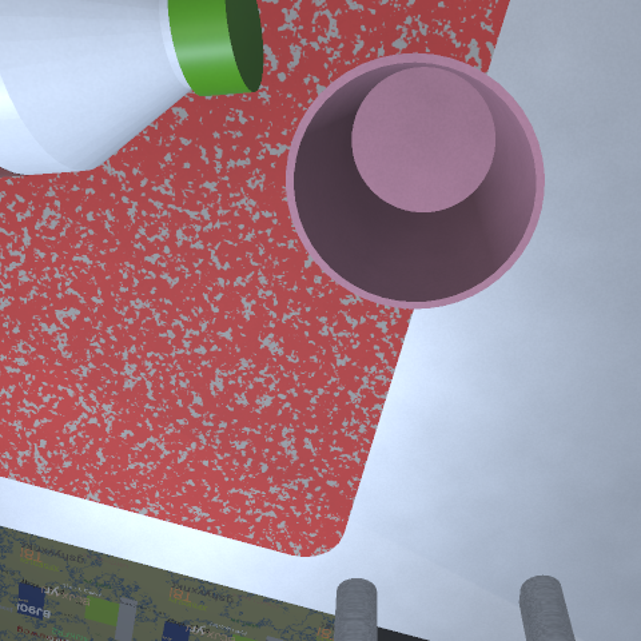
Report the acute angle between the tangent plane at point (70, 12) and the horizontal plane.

35 degrees

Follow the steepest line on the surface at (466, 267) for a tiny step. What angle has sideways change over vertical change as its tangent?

6 degrees

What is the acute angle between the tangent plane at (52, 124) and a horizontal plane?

45 degrees

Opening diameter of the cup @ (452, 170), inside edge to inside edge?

5.2 centimeters

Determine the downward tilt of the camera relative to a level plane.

64 degrees

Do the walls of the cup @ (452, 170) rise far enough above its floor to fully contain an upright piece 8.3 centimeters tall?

nope

